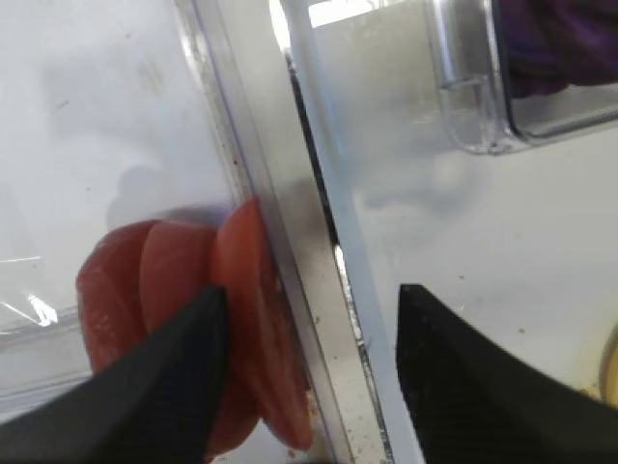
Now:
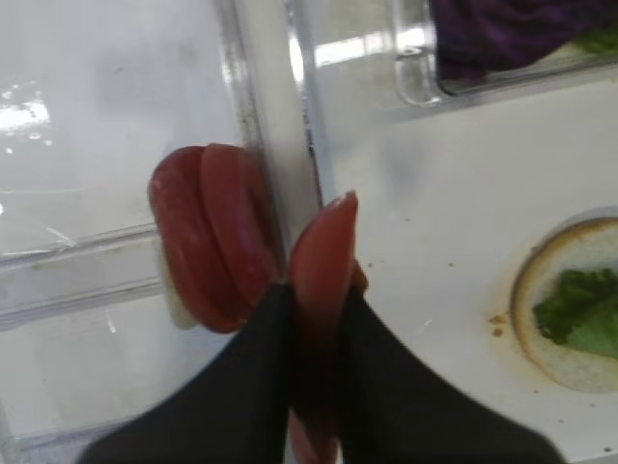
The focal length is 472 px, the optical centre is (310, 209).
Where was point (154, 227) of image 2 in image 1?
hidden
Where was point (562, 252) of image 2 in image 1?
out of view
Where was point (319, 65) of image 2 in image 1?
[330, 81]
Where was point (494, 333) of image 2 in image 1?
hidden
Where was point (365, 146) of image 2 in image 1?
[396, 184]
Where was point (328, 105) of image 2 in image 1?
[345, 134]
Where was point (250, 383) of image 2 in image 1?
on the gripper
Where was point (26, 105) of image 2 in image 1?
out of view
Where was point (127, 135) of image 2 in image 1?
[87, 187]
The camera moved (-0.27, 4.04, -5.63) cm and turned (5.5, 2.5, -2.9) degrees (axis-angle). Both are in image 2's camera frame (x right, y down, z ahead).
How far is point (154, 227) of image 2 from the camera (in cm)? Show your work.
Match in image 1: hidden, so can't triangulate
Estimated depth ≈ 24.1 cm
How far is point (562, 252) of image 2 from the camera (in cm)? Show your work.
Match in image 1: out of view, so can't triangulate
Estimated depth ≈ 23.3 cm
